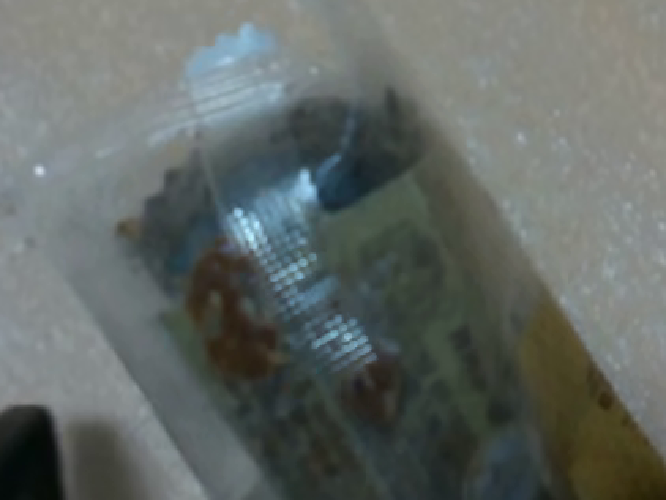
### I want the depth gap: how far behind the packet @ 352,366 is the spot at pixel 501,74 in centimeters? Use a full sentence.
The depth gap between the packet @ 352,366 and the farther spot at pixel 501,74 is 2.9 cm.

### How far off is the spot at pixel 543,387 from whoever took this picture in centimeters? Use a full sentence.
The spot at pixel 543,387 has a depth from the camera of 10.9 cm.

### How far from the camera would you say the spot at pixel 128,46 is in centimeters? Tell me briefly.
The depth of the spot at pixel 128,46 is 12.4 cm.

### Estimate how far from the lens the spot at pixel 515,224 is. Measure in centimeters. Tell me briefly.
The depth of the spot at pixel 515,224 is 13.1 cm.

